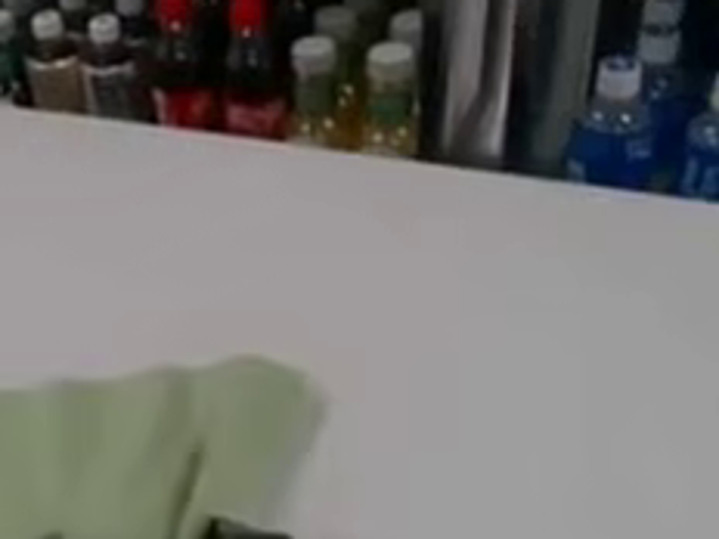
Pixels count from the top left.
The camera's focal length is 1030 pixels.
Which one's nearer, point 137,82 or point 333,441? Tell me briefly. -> Looking at point 137,82 and point 333,441, what sits nearer the lens is point 333,441.
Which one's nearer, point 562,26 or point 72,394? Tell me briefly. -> Looking at point 562,26 and point 72,394, what sits nearer the lens is point 72,394.
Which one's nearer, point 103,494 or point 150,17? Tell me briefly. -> Looking at point 103,494 and point 150,17, what sits nearer the lens is point 103,494.
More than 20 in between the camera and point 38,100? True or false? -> true
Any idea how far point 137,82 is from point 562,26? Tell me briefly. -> The distance from point 137,82 to point 562,26 is 15.4 in.
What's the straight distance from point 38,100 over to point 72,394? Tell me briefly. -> Measured in 3D, the distance from point 38,100 to point 72,394 is 33.0 in.
